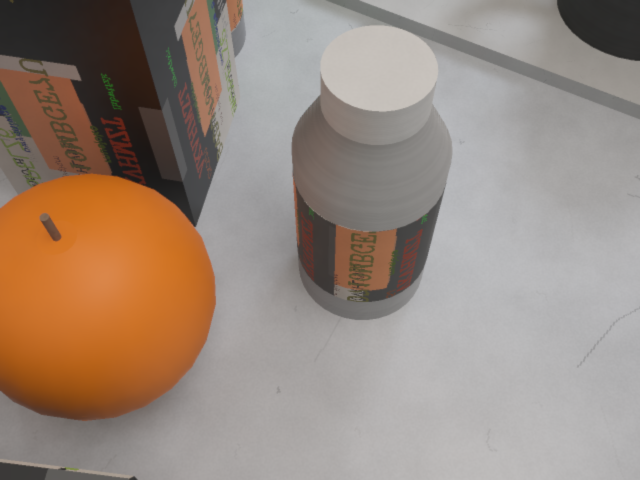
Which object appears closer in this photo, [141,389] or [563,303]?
[141,389]

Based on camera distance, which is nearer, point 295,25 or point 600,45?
point 600,45

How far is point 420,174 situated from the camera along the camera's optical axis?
192 mm

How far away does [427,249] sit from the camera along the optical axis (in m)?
0.235

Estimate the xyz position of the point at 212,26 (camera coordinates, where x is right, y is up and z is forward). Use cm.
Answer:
(-3.9, 7.7, 25.3)

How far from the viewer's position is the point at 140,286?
0.192m

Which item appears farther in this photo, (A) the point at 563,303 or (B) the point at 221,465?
(A) the point at 563,303

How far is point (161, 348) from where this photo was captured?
19.8cm

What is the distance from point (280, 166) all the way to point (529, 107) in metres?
0.112

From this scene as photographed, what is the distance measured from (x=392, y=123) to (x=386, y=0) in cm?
17.8

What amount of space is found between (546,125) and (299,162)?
0.147 m

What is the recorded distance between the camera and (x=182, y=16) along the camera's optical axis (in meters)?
0.221

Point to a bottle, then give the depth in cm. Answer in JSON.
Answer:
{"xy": [369, 173], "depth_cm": 18.8}

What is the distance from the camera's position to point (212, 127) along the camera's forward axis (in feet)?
0.901

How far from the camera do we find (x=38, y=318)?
0.184 m

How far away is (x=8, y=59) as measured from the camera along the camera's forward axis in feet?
0.690

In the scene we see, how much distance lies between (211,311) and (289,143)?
4.02 inches

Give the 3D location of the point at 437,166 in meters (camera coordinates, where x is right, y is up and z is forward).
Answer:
(0.033, 0.020, 0.196)
